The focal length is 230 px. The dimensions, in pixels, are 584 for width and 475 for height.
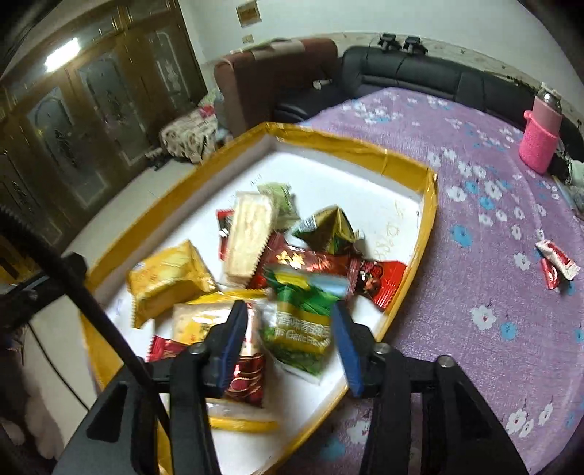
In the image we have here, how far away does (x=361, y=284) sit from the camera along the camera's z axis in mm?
147

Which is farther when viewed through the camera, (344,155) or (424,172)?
(344,155)

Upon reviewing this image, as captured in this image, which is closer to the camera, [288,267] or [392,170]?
[288,267]

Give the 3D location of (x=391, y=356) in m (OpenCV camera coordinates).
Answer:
(0.036, 0.038, 0.066)

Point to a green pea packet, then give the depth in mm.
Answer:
(299, 329), 121 mm

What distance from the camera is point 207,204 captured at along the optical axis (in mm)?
240

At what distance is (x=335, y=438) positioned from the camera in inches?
3.90

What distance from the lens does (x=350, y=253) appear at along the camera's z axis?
0.156m

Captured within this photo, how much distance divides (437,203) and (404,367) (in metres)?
0.203

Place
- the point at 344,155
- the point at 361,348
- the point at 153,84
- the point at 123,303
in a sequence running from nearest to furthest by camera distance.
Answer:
1. the point at 361,348
2. the point at 123,303
3. the point at 344,155
4. the point at 153,84

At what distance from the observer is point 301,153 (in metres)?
0.263

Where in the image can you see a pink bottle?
[540,145]

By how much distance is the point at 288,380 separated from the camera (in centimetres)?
12.5

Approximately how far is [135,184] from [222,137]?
1546 mm

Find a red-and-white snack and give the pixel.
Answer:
[555,259]

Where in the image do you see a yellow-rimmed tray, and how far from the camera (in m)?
[427,226], 0.135 m

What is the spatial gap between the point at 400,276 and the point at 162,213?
0.227 meters

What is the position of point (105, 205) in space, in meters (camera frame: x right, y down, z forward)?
(-2.228, -0.502, 2.018)

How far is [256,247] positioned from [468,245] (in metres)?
0.193

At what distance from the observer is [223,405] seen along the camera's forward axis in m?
0.108

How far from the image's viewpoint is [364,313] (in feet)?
0.482
